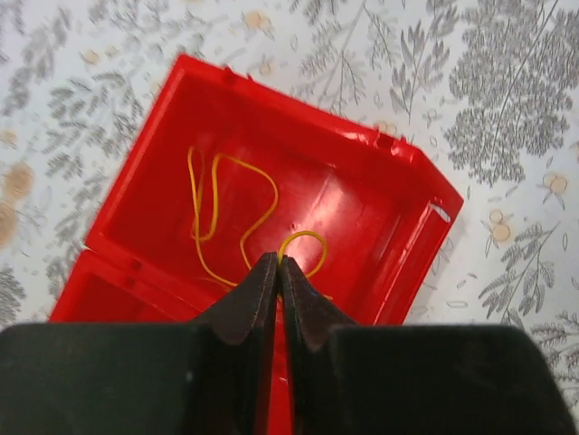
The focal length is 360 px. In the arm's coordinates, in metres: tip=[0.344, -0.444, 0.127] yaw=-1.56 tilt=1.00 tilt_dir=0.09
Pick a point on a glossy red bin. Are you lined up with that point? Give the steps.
Glossy red bin: at (355, 185)
Spot straight below the gripper: (279, 263)
Gap right in the image ≈ 0.039 m
Gap up in the image ≈ 0.054 m
Image right, in the arm's axes = (cos(yaw), sin(yaw)) = (cos(-1.56), sin(-1.56)) = (0.011, -1.000)
Image up, in the arm's axes = (-sin(yaw), cos(yaw)) = (1.000, 0.011)
Move = gap right * image right + gap up * image up = 0.039 * (0.011, -1.000) + 0.054 * (1.000, 0.011) = (0.054, -0.038) m
New position = tip + move = (0.344, -0.444) + (0.054, -0.038) = (0.398, -0.482) m
Distance to move = sqrt(0.054^2 + (-0.038)^2) = 0.066 m
Lined up (within 0.02 m)? 0.066 >= 0.02, so no
